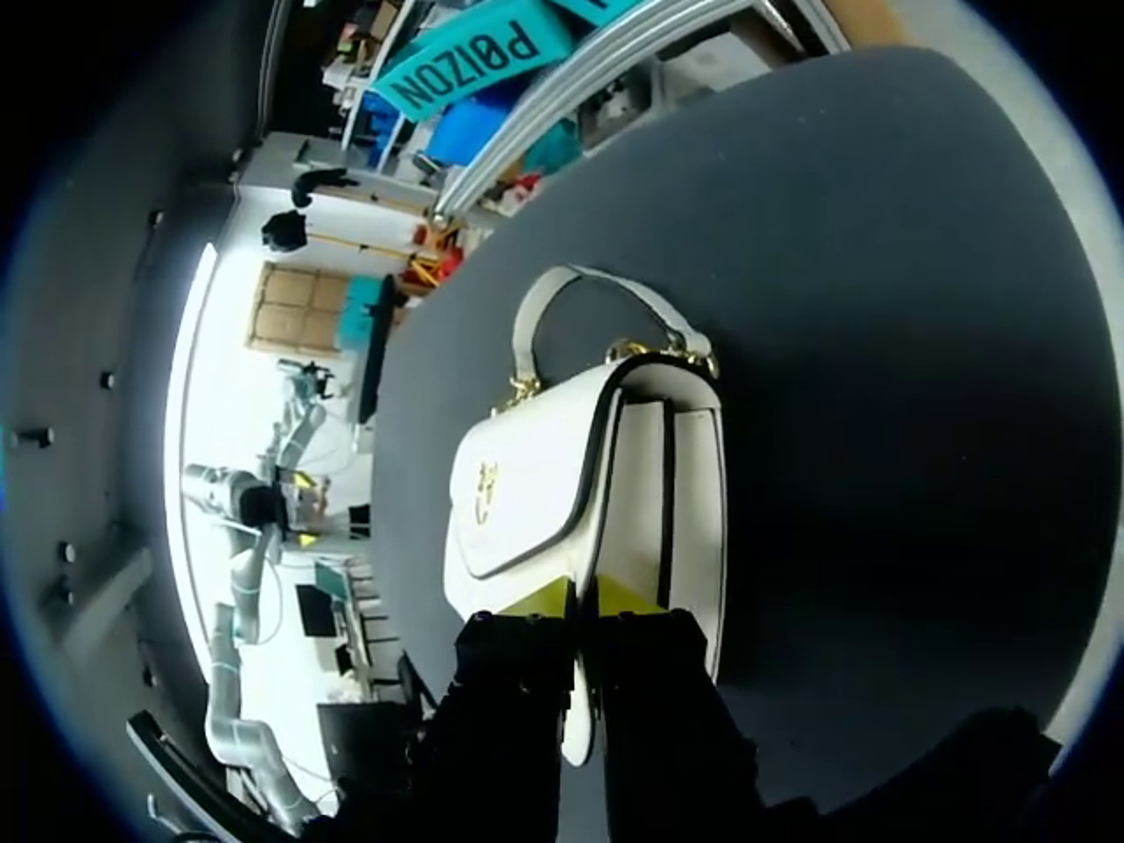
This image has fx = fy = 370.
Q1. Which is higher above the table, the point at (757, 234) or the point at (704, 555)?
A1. point at (704, 555)

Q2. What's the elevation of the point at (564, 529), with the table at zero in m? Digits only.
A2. 0.081

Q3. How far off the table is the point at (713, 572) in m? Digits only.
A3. 0.026

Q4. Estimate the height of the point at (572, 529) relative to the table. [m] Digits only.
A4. 0.078

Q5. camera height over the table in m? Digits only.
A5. 0.151

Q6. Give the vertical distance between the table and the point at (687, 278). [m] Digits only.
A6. 0.000

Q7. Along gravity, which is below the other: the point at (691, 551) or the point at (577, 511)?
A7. point at (691, 551)

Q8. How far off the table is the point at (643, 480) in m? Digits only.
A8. 0.048

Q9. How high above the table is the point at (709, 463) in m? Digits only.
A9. 0.025

